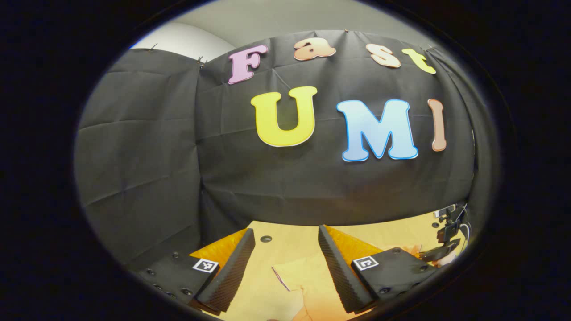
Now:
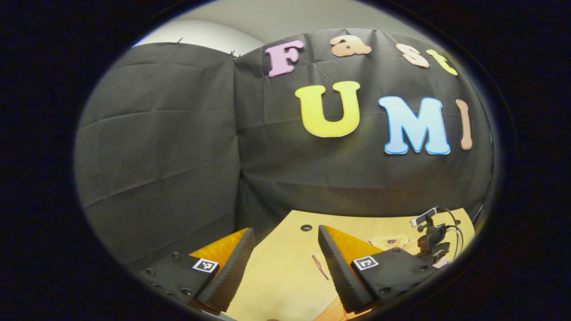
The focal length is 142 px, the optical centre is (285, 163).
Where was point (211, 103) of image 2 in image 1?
[171, 112]
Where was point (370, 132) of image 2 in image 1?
[327, 139]
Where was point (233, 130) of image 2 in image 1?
[193, 140]
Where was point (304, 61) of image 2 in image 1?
[264, 67]
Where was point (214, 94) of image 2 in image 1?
[175, 103]
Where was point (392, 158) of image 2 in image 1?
[351, 165]
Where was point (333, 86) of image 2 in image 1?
[289, 93]
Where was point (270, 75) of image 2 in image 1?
[229, 82]
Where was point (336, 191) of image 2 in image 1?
[293, 200]
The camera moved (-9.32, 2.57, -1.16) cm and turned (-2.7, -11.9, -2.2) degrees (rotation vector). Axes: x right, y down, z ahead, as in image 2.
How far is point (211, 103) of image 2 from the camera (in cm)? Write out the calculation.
Same point in image 1: (171, 112)
Lens distortion: too large to triangulate
Estimated depth ≈ 90.7 cm
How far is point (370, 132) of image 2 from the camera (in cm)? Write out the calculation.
Same point in image 1: (327, 139)
Lens distortion: too large to triangulate
Estimated depth ≈ 64.4 cm
